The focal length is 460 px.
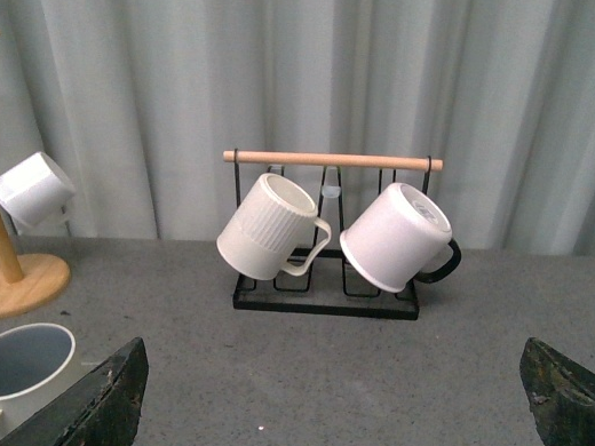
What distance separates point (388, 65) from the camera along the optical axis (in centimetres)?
60.9

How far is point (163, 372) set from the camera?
46.0cm

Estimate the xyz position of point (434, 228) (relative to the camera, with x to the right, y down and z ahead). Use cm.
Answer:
(13.7, 0.6, 46.1)

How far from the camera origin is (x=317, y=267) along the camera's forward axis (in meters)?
0.64

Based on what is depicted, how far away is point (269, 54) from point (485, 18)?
27.4cm

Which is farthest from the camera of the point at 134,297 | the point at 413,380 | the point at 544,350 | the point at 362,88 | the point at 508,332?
the point at 362,88

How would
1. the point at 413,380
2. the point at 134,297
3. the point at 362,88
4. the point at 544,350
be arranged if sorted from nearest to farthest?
the point at 544,350 < the point at 413,380 < the point at 134,297 < the point at 362,88

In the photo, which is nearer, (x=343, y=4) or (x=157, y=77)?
(x=343, y=4)

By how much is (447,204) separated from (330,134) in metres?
0.22

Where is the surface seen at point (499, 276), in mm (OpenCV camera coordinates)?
(279, 74, 630)

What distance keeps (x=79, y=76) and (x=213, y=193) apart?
22.7 centimetres

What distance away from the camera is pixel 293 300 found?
0.57 metres

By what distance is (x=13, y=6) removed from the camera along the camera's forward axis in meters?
0.57

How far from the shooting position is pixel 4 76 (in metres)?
0.58

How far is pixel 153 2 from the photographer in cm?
55.2

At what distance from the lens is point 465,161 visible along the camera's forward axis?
66.6cm

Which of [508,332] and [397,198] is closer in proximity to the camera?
[397,198]

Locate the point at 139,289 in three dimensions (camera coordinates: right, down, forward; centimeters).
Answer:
(-20.8, 8.8, 58.8)

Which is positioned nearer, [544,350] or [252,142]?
[544,350]

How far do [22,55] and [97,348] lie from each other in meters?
0.40

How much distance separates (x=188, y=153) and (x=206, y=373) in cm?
31.7

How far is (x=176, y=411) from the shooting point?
41.7 centimetres

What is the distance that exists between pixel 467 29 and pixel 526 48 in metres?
0.08
